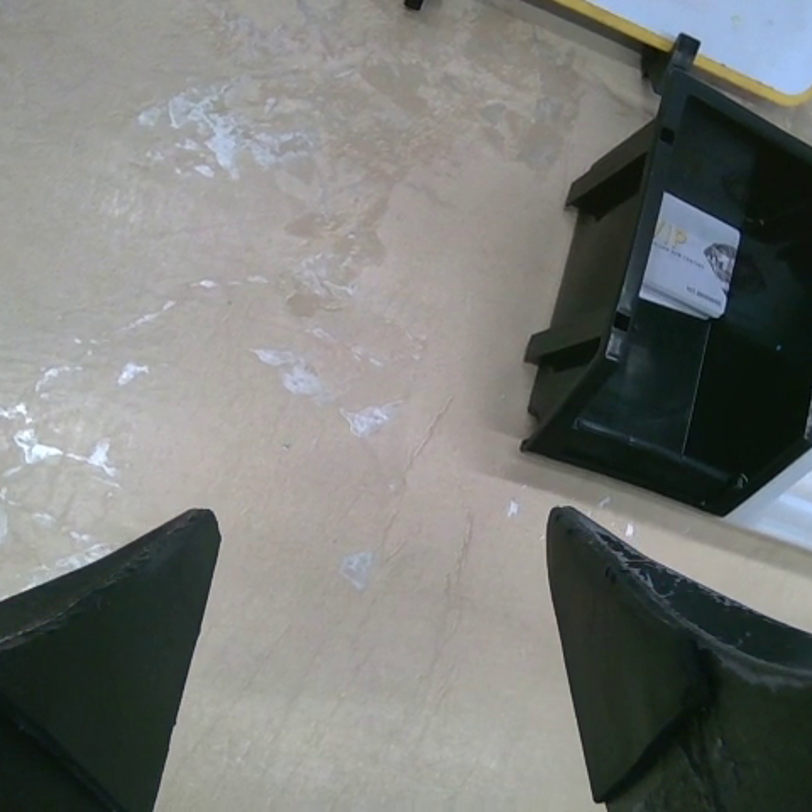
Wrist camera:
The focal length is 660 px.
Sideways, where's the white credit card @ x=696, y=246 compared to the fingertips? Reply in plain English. I'd say 6.6 inches right.
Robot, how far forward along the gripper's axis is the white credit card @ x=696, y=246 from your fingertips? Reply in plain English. I'd say 9.3 inches.
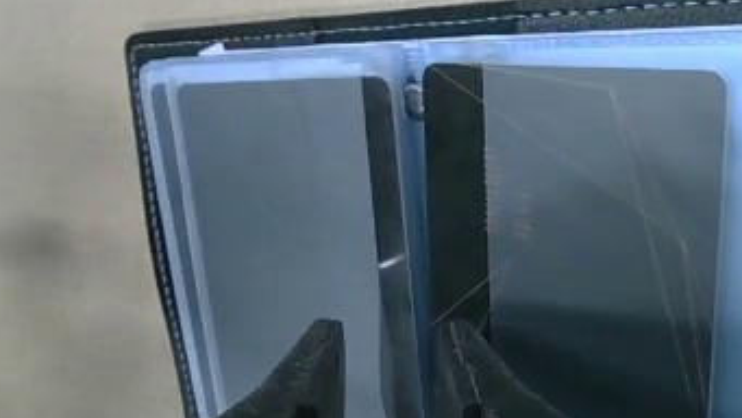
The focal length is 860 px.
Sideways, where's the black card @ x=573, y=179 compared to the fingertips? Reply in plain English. I'd say 1.1 inches right.
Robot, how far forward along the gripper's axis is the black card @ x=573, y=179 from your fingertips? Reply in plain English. I'd say 0.4 inches.
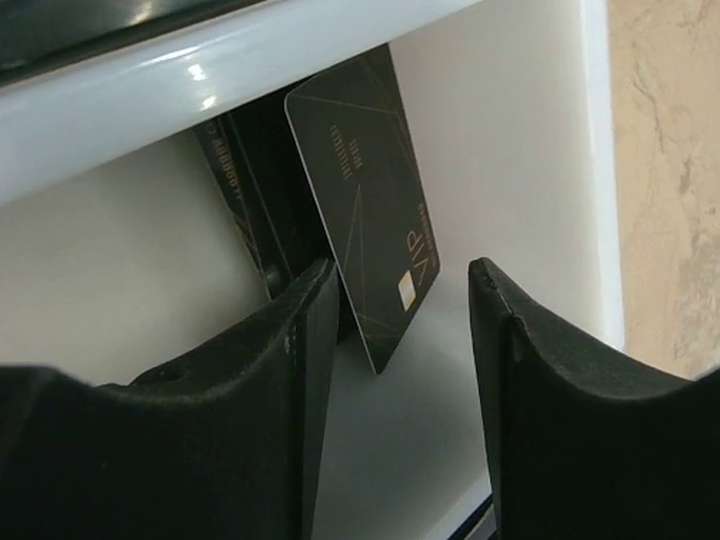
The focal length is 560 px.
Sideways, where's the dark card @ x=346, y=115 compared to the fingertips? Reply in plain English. I'd say 0.6 inches left.
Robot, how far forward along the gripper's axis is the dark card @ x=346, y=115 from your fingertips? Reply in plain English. I'd say 1.3 inches.
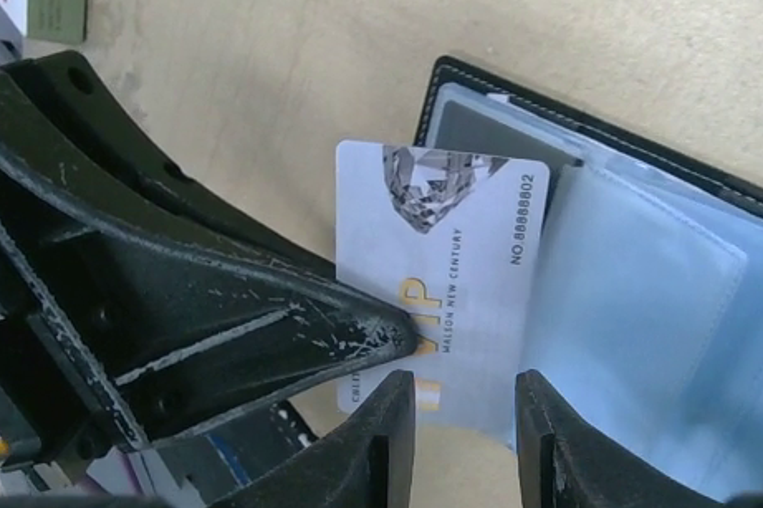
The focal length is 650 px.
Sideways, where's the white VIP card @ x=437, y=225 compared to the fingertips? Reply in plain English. I'd say 0.3 inches left.
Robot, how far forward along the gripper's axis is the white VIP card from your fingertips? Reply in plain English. I'd say 1.7 inches.
